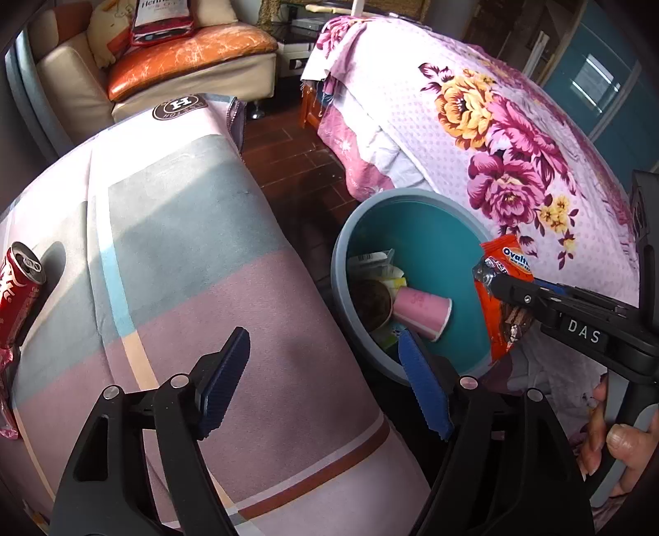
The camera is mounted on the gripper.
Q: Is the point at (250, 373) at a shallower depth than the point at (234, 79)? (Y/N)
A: Y.
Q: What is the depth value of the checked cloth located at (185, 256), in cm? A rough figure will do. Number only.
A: 16
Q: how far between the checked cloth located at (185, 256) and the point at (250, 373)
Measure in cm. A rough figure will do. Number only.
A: 9
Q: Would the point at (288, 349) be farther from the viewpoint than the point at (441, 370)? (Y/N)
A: Y.
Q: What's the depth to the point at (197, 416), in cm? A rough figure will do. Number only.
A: 6
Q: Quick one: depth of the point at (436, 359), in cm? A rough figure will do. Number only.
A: 9
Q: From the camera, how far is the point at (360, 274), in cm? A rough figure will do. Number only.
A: 37
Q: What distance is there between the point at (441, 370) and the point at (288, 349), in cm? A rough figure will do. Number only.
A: 9
